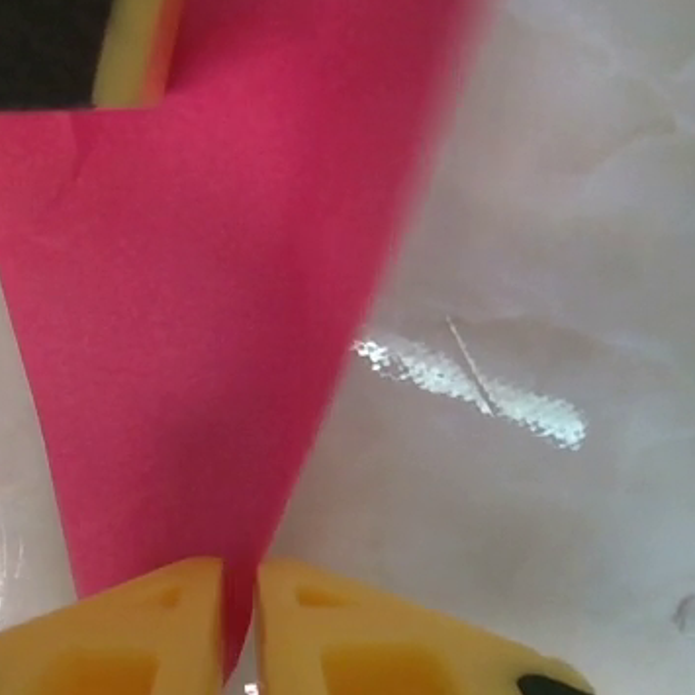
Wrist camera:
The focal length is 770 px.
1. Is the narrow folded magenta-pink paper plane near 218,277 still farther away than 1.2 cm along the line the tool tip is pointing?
Yes.
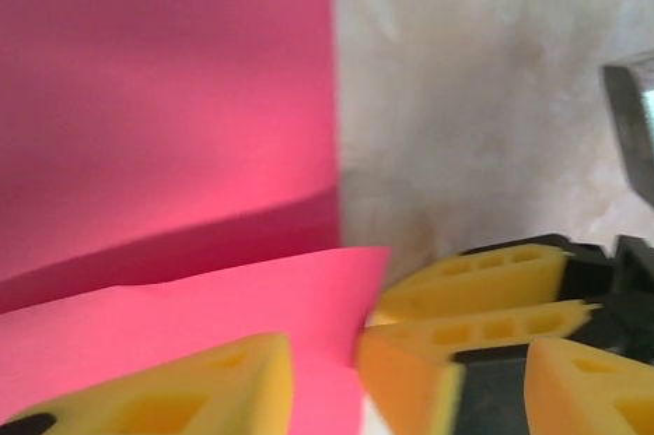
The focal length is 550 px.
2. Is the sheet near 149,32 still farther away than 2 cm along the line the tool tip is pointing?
Yes.
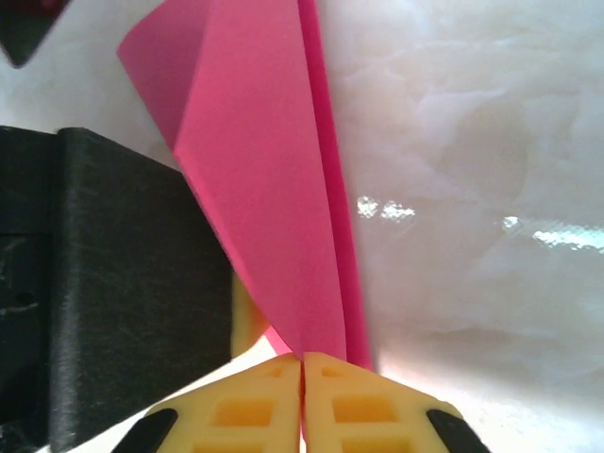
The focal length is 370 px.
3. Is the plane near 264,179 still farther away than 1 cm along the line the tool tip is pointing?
Yes.
